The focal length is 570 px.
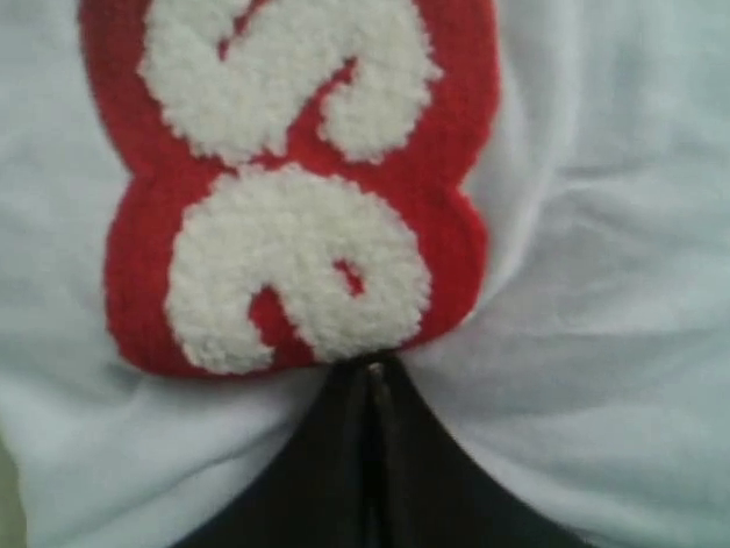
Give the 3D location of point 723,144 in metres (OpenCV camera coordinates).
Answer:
(0.068, -0.025, 0.110)

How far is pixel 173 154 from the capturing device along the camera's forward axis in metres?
0.106

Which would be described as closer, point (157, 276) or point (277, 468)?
point (277, 468)

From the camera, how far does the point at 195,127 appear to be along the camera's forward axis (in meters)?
0.104

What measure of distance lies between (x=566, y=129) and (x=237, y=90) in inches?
2.43

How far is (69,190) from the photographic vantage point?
0.350 feet

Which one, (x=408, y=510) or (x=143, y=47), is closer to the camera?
(x=408, y=510)

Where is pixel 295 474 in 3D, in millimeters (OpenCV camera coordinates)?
(-9, 26, 77)

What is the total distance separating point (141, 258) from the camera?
0.108 meters

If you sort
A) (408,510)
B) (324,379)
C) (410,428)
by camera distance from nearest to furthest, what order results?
(408,510) → (410,428) → (324,379)

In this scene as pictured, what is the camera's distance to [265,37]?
10.4cm

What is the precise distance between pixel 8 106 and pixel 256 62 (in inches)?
1.79

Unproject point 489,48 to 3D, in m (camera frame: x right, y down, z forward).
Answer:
(0.023, -0.042, 0.106)

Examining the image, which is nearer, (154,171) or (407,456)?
(407,456)

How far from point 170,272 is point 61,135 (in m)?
0.032

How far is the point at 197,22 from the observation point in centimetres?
10.3

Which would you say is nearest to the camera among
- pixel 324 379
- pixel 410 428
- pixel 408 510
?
pixel 408 510

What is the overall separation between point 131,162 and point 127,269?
20 mm

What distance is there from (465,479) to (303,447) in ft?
0.077

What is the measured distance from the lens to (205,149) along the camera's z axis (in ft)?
0.346

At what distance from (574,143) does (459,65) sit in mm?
26

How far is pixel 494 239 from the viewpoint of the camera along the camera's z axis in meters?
0.112

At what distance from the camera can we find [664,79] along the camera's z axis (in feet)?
0.350
